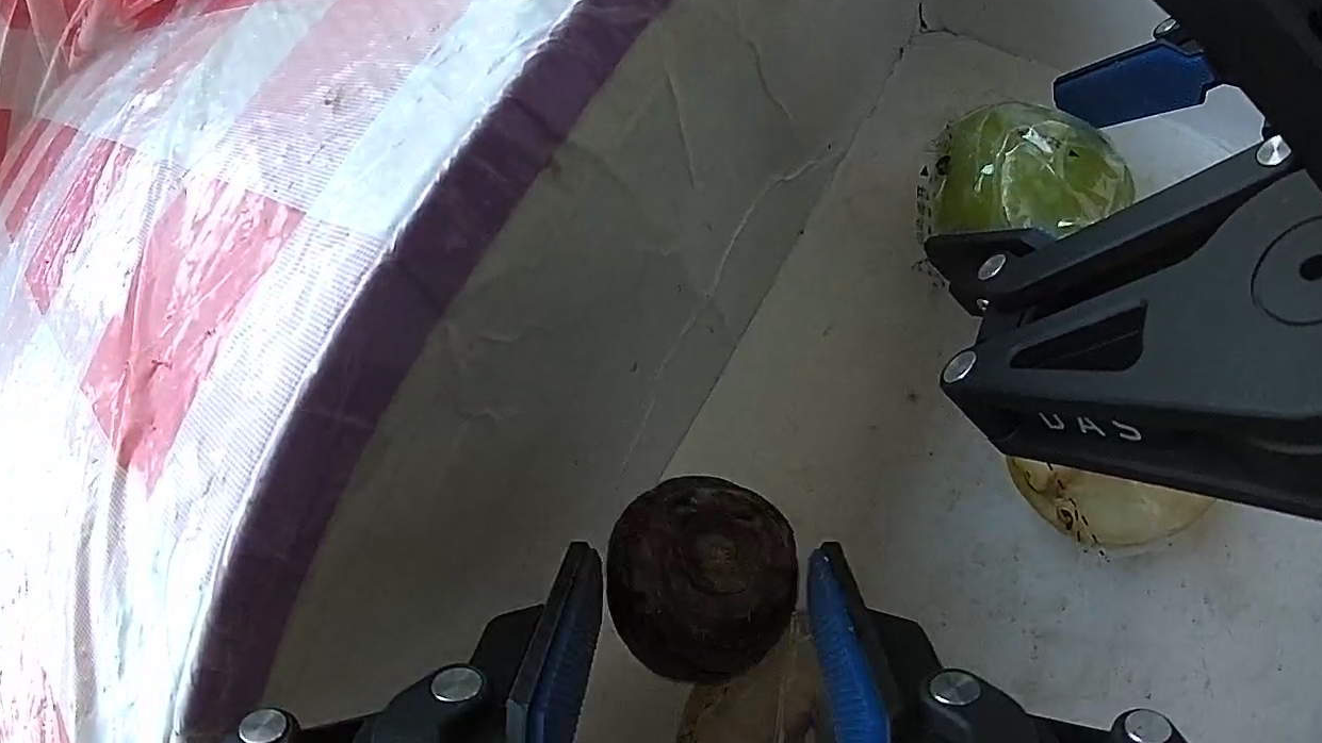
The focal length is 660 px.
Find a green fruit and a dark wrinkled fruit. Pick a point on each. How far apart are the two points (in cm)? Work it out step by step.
Green fruit: at (1013, 164), depth ≈ 14.3 cm
Dark wrinkled fruit: at (699, 552), depth ≈ 10.8 cm
Gap in the image plane ≈ 11.5 cm
Depth gap = 14.3 - 10.8 = 3.5 cm
Distance = √(gap in the image plane² + depth gap²) = √(11.5² + 3.5²) = 12.0 cm
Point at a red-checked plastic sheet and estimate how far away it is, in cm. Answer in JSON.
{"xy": [178, 149], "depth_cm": 11.6}
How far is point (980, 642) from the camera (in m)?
0.148
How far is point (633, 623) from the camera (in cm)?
10.4
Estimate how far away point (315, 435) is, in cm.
7.4
